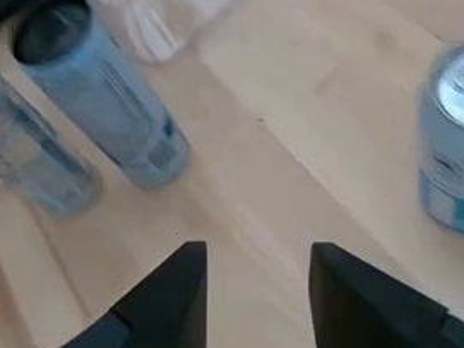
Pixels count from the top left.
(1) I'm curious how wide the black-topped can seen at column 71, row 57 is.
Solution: Best guess: 5.3 cm.
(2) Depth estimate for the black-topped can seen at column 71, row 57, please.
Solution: Looks like 31.6 cm.
